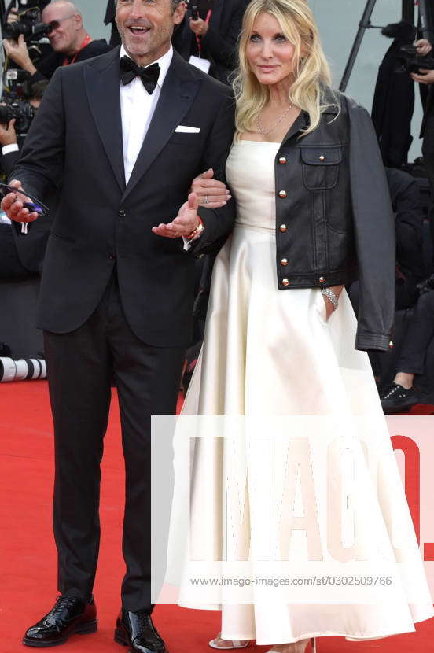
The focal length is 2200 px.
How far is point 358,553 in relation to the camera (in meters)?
5.47

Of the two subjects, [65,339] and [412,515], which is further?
[412,515]

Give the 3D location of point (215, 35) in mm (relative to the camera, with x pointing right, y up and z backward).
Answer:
(-7, 1675, -12637)

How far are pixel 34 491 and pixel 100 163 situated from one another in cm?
304

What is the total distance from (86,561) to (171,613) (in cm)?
52

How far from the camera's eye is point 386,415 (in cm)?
1100

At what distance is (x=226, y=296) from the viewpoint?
578 cm

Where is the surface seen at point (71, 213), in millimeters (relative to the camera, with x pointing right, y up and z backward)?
(-371, 288, -5617)

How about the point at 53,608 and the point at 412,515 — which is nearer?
the point at 53,608

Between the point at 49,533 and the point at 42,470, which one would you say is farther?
the point at 42,470

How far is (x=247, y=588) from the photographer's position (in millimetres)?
5511

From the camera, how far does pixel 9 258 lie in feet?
42.3

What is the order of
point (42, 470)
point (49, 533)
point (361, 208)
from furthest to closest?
point (42, 470) → point (49, 533) → point (361, 208)

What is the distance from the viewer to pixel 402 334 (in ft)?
38.4

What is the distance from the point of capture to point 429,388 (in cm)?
1134

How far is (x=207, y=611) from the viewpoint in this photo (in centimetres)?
634

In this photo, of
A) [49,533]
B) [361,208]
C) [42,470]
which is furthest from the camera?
[42,470]

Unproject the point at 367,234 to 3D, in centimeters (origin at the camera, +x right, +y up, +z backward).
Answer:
(38, 23, -549)

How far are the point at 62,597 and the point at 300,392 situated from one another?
0.85 m

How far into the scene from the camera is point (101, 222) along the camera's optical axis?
18.1 feet

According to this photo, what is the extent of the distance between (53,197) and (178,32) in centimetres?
754

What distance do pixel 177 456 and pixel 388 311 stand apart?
2.46 ft

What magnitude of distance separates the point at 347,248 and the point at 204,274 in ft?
1.80
